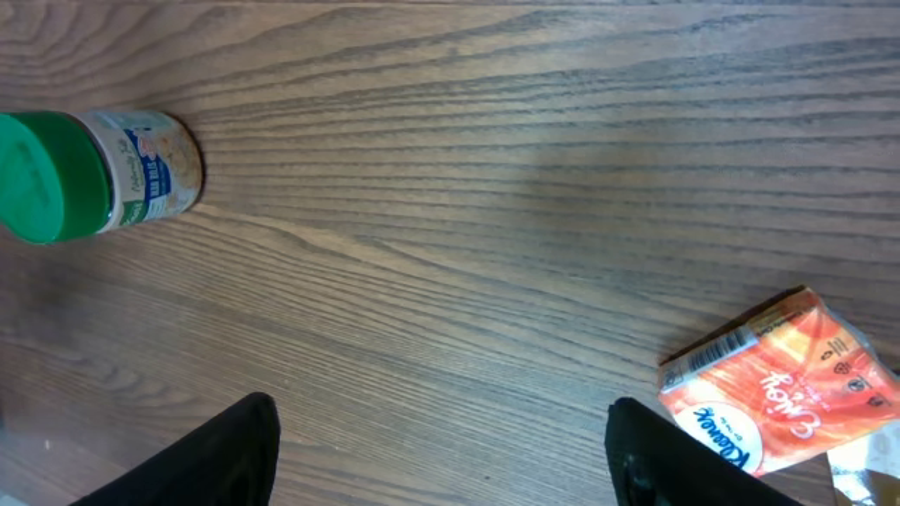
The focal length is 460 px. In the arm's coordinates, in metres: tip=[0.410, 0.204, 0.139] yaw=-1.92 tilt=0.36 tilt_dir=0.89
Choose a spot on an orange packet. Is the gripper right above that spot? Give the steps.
Orange packet: pixel (782, 391)
Where the gripper would land: (546, 237)
Offset right in the image: about 0.101 m
Offset up in the image: about -0.047 m
Image right, in the arm's axes = (cos(yaw), sin(yaw)) = (cos(-1.92), sin(-1.92)) = (-0.342, -0.940)
Image up, in the arm's axes = (-sin(yaw), cos(yaw)) = (0.940, -0.342)
Move = offset right * image right + offset up * image up = 0.101 * (-0.342, -0.940) + (-0.047) * (0.940, -0.342) = (-0.079, -0.079) m
New position = tip + move = (0.410, 0.204) + (-0.079, -0.079) = (0.331, 0.125) m
Length of the move = sqrt((-0.079)^2 + (-0.079)^2) = 0.112 m
Lined up (within 0.02 m)? 0.112 >= 0.02, so no
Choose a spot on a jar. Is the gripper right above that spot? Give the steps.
Jar: pixel (101, 167)
Where the gripper would land: (546, 237)
Offset right in the image: about -0.212 m
Offset up in the image: about 0.032 m
Image right, in the arm's axes = (cos(yaw), sin(yaw)) = (cos(-1.92), sin(-1.92)) = (-0.342, -0.940)
Image up, in the arm's axes = (-sin(yaw), cos(yaw)) = (0.940, -0.342)
Move = offset right * image right + offset up * image up = -0.212 * (-0.342, -0.940) + 0.032 * (0.940, -0.342) = (0.103, 0.188) m
New position = tip + move = (0.410, 0.204) + (0.103, 0.188) = (0.513, 0.392) m
Length of the move = sqrt(0.103^2 + 0.188^2) = 0.214 m
Lined up (within 0.02 m)? 0.214 >= 0.02, so no
